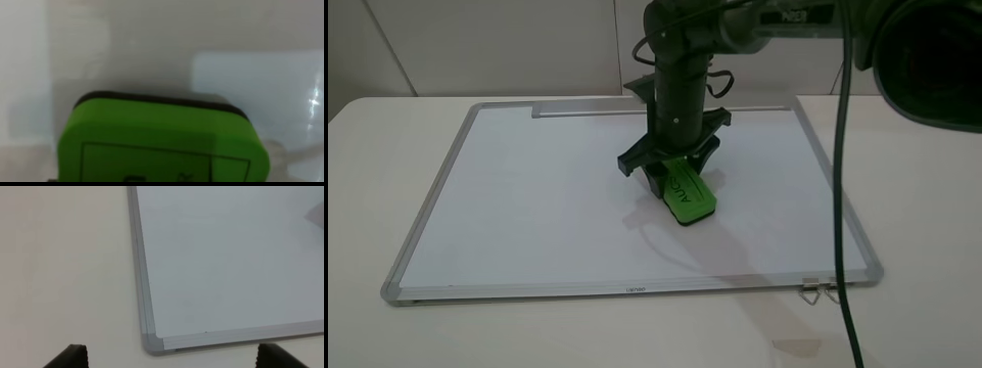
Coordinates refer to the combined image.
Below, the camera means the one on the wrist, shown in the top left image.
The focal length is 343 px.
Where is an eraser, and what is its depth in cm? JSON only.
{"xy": [158, 180], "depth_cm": 9.7}
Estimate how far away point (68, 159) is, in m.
0.095
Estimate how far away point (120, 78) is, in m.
0.124
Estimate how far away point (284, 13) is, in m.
0.118
